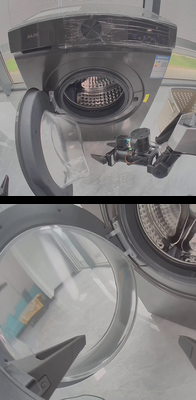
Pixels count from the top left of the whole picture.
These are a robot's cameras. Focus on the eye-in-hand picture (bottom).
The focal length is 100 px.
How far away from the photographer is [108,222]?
24.6 centimetres

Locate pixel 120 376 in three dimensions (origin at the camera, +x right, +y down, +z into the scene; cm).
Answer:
(8.6, 37.9, 44.6)

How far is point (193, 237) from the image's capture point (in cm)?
24.1

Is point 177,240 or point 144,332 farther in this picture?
point 144,332

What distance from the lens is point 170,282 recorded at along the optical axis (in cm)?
24.8

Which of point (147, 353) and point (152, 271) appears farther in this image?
point (147, 353)

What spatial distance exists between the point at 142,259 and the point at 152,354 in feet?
1.404

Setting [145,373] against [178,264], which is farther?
[145,373]

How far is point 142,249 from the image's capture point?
0.768ft

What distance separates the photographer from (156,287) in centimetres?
29.8

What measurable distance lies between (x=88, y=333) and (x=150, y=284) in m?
0.682

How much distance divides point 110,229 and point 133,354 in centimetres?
56.5

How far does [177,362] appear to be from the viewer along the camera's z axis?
0.977 ft

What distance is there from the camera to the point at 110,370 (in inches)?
19.92

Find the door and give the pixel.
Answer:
(48, 292)

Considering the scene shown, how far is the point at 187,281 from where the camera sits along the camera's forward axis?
7.02 inches

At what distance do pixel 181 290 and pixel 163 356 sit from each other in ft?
1.042

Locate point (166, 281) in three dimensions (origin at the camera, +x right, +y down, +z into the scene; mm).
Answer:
(211, -62, 257)
